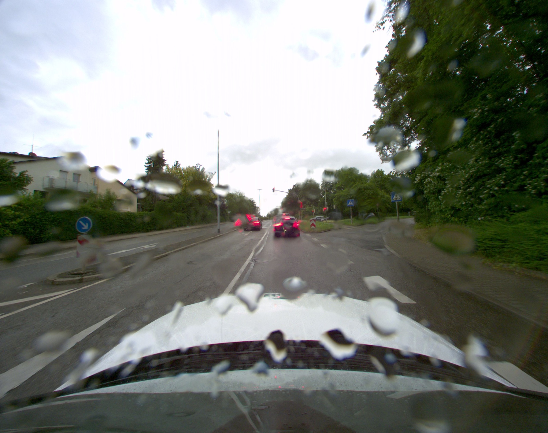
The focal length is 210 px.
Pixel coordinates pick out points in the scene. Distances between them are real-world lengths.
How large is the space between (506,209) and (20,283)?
12.7m

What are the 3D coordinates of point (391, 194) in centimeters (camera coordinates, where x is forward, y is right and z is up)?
(1640, 905, 167)

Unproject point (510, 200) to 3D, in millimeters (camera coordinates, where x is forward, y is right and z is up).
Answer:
(5639, 6390, 409)

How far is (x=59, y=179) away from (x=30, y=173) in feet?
8.03

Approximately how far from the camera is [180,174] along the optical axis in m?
35.6

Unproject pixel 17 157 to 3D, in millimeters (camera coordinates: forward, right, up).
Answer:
(22935, -29094, 6379)

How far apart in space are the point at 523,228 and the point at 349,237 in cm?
885

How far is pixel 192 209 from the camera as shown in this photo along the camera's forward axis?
34.6m

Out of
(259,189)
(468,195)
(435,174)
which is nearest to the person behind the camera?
(468,195)

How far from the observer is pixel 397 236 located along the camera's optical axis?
1283 cm

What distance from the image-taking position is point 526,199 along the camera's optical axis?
17.7ft

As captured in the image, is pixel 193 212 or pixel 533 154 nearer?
pixel 533 154

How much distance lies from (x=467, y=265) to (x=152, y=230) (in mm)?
26378

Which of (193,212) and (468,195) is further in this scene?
(193,212)

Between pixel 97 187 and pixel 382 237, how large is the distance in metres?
33.7

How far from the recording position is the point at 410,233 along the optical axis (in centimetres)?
1388

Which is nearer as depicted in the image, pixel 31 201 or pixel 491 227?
pixel 491 227

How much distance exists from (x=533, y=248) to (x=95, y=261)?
1061cm

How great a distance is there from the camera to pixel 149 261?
720 cm

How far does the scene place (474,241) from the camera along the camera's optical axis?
614cm

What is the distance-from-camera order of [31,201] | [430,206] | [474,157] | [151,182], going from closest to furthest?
[474,157], [430,206], [31,201], [151,182]

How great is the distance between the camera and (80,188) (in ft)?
82.4

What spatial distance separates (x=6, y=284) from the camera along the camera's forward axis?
4661 mm
